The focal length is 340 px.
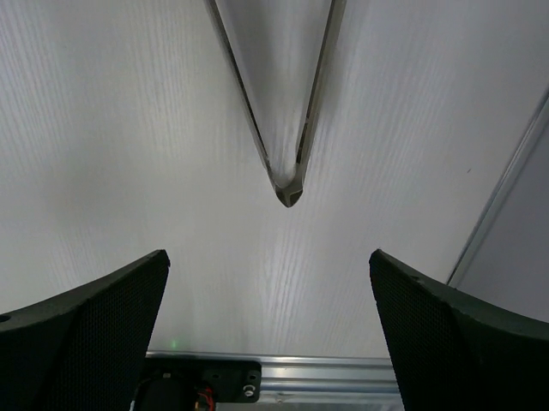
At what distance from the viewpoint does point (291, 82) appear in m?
0.203

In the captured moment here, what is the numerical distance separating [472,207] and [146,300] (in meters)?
0.245

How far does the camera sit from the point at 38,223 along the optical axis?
256mm

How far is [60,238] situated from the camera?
265 mm

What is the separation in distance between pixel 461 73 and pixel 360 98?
6.2cm

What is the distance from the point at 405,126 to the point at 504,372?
184 millimetres

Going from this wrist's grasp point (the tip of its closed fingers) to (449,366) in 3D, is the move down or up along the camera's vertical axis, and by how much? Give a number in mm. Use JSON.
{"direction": "down", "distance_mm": 19}

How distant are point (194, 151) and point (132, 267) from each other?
0.127m

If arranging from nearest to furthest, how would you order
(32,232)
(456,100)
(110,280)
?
1. (110,280)
2. (456,100)
3. (32,232)

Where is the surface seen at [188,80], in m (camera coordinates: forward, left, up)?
(0.200, 0.052, 0.077)

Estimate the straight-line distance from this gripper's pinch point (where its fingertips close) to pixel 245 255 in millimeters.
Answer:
134

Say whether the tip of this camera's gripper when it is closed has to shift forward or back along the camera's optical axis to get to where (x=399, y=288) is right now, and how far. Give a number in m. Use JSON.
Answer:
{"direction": "back", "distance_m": 0.036}

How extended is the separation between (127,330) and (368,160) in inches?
7.27

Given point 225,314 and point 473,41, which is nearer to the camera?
point 473,41

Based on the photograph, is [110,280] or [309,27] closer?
[110,280]

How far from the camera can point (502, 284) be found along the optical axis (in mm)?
284

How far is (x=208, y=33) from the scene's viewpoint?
0.613 feet

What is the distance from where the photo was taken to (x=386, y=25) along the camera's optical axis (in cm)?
18.7

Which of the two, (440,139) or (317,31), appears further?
(440,139)

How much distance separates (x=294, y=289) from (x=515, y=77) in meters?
0.226

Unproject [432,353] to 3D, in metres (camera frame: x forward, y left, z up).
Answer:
(0.090, -0.043, -0.039)

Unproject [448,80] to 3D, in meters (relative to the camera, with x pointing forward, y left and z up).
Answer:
(0.204, -0.107, 0.079)

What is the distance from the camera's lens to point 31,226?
0.257 m

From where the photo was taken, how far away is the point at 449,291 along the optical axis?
9.8 centimetres

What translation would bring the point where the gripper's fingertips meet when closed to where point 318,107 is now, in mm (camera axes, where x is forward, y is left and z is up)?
(63, -32, 84)

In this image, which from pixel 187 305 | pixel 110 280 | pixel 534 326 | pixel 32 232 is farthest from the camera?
pixel 187 305

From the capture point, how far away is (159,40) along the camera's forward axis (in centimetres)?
18.8
